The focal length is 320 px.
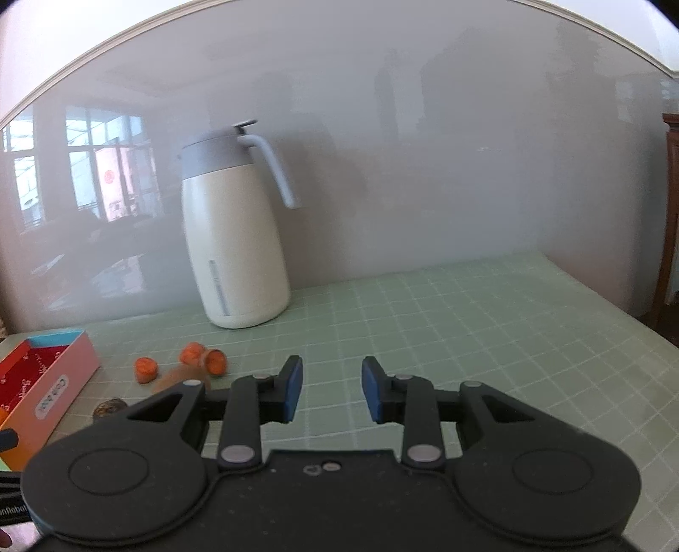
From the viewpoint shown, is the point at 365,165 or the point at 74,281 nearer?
the point at 365,165

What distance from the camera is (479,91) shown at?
41.5 cm

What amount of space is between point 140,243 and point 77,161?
22.7 centimetres

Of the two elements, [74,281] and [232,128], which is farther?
[74,281]

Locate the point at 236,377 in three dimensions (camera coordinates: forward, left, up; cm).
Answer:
(31.4, 10.3, -9.2)

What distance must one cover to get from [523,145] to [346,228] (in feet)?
1.184

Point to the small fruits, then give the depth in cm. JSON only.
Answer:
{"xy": [147, 369], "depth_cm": 31.3}

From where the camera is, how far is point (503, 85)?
0.409 m

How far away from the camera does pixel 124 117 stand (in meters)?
0.400

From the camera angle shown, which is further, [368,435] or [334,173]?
[334,173]

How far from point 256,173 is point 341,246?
0.610ft

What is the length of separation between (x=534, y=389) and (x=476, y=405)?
0.209 m

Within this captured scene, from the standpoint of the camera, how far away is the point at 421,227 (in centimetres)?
49.8

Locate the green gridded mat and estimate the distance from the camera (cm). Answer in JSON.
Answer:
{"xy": [488, 340], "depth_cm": 30.4}

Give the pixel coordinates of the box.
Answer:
(51, 382)

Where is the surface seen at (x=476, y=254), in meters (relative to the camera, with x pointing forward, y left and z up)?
(0.516, -0.251, 0.063)

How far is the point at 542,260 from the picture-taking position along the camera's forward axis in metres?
0.472

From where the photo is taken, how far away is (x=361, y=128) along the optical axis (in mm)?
438

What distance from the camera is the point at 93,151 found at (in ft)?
1.357

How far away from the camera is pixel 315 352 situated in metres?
0.337
